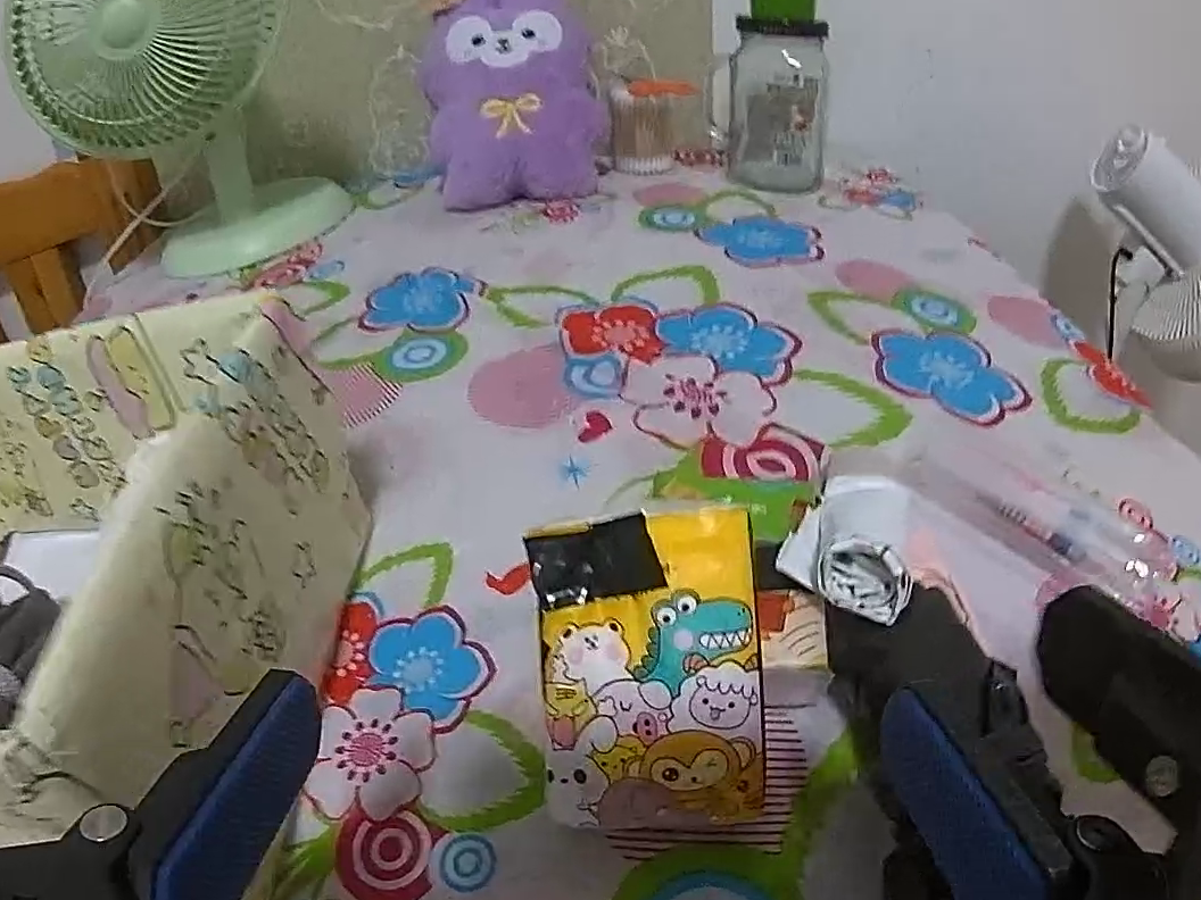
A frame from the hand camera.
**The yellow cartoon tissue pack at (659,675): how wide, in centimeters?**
5.0 centimeters

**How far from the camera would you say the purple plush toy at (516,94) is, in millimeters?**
459 millimeters

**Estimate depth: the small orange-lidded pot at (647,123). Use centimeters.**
51.8 centimeters

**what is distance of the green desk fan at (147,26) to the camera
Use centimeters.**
29.9 centimeters

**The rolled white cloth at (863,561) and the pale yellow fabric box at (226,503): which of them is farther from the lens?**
the rolled white cloth

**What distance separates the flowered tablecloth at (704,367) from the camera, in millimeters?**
315 millimeters

